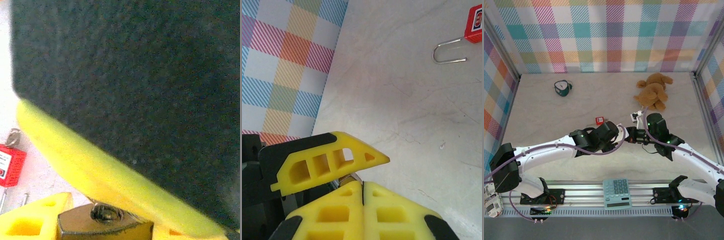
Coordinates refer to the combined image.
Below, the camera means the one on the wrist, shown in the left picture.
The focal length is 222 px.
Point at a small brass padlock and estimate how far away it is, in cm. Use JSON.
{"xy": [105, 231], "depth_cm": 5.8}
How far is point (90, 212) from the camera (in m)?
0.07
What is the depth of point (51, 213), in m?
0.07
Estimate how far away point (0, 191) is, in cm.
29.1
